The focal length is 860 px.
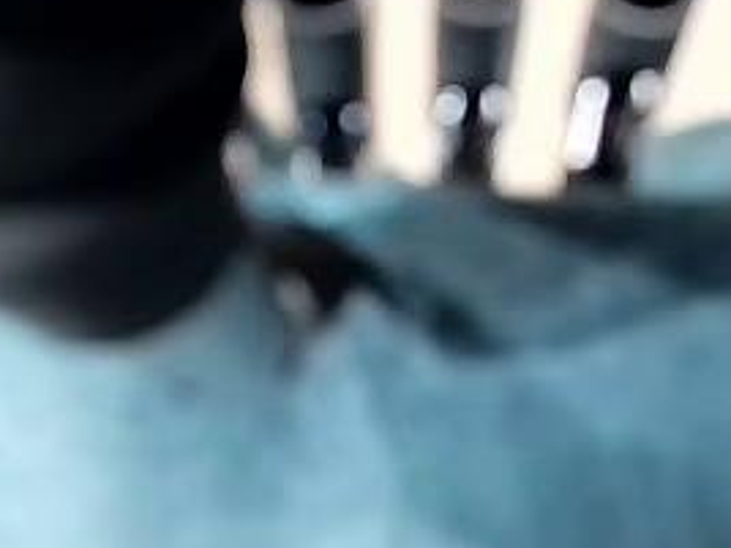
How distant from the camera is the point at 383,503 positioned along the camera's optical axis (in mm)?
100

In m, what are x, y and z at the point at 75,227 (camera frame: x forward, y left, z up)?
(0.076, 0.025, 0.004)

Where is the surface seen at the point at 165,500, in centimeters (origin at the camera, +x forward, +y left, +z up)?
(10.0, 2.3, -2.6)

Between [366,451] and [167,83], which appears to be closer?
[167,83]

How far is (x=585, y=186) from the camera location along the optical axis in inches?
4.59

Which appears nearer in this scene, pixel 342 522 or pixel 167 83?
pixel 167 83

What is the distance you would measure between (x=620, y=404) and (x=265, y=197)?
5.2 centimetres

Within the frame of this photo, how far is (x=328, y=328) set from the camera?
0.102 metres

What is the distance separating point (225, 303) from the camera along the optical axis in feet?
0.293

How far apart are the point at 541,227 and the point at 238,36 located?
49 mm

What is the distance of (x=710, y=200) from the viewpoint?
0.116 meters

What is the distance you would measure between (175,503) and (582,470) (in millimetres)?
48

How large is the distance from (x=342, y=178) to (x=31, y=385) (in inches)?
1.96

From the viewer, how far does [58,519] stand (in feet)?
0.335

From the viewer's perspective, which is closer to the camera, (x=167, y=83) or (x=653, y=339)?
(x=167, y=83)

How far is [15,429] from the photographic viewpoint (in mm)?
103

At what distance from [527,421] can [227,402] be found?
0.117 feet

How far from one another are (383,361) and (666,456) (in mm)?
37

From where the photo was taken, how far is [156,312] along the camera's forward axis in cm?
8.8

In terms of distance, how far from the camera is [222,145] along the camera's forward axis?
76 millimetres

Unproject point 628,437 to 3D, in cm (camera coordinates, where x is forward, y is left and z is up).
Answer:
(10.1, -3.2, -2.0)
